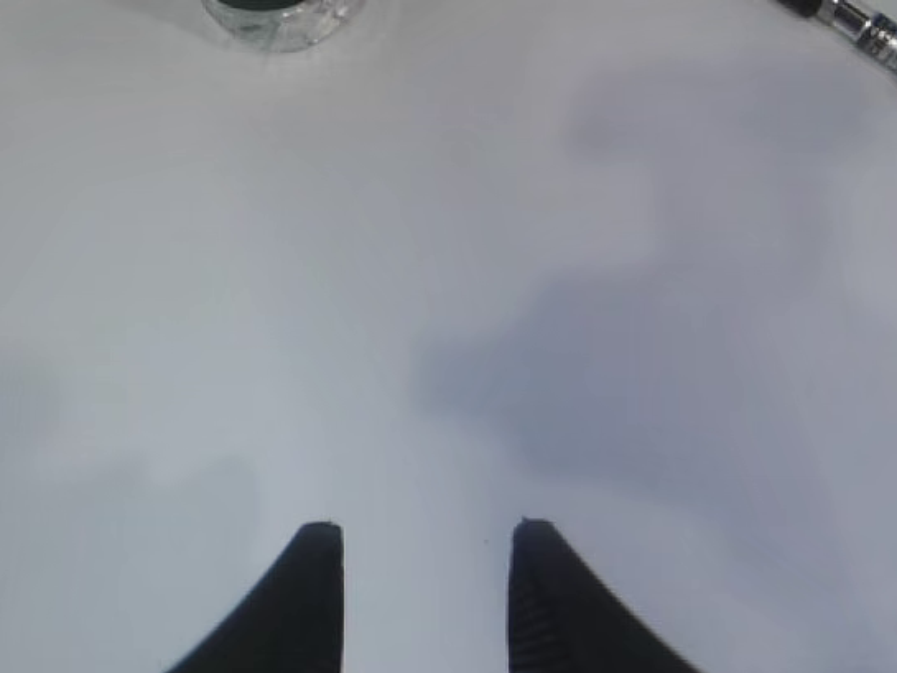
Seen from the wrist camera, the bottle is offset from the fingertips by 5.1 centimetres left.
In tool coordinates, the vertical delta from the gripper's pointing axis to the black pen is 8.1 centimetres up.
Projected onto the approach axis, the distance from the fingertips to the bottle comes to 20.2 centimetres.
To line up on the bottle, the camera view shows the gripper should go up.
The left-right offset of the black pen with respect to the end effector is 15.2 centimetres right.
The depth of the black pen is 27.8 centimetres.
